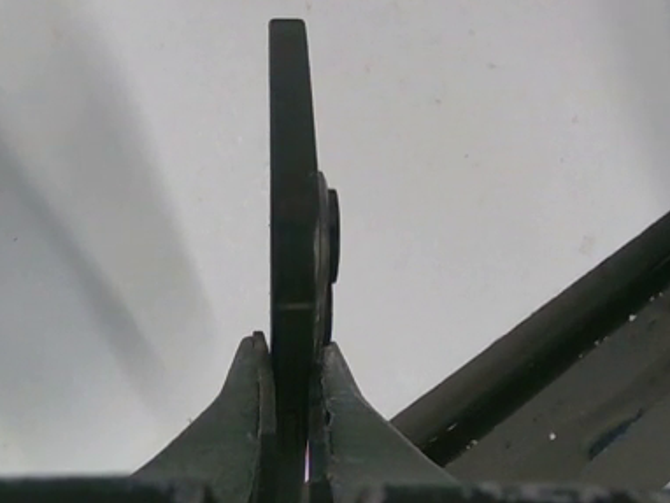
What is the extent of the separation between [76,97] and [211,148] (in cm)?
6.0

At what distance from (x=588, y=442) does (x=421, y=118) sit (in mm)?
222

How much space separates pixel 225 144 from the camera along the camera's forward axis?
0.998 feet

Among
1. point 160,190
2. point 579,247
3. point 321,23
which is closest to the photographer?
point 160,190

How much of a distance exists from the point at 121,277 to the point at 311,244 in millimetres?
203

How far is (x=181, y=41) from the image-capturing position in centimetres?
29.2

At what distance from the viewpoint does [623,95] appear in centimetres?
41.5

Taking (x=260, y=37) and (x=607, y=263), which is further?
(x=607, y=263)

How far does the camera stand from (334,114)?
0.328m

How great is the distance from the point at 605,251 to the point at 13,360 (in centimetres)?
33.1

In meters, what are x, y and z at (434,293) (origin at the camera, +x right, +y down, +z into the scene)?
(0.051, 0.022, 0.361)

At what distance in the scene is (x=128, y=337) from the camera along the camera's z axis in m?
0.290

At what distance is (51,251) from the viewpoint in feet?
0.896

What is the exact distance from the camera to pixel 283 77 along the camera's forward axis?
0.390 ft

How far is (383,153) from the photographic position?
1.121 feet

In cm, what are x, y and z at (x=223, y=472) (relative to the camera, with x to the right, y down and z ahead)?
(-1.3, 2.6, 7.9)

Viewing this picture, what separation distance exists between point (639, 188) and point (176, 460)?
0.404m

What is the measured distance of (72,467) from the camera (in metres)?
0.281

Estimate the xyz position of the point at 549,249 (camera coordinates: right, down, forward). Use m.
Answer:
(0.122, -0.001, 0.396)

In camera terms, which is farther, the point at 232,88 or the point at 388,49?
the point at 388,49

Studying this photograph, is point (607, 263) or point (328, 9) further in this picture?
point (607, 263)

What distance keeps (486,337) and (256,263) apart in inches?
5.60

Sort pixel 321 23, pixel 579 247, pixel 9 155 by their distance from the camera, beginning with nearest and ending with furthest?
pixel 9 155
pixel 321 23
pixel 579 247
